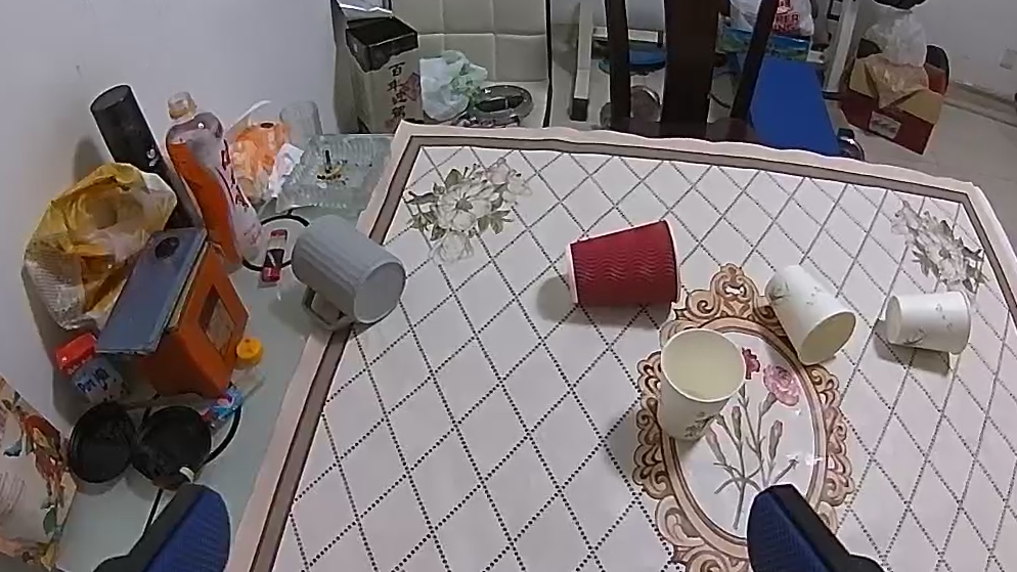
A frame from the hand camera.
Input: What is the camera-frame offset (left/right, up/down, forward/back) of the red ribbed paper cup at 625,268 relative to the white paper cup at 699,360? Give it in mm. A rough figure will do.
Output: Left: 43 millimeters; up: 81 millimeters; forward: 94 millimeters.
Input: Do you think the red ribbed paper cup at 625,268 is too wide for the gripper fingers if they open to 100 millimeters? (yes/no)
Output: No.
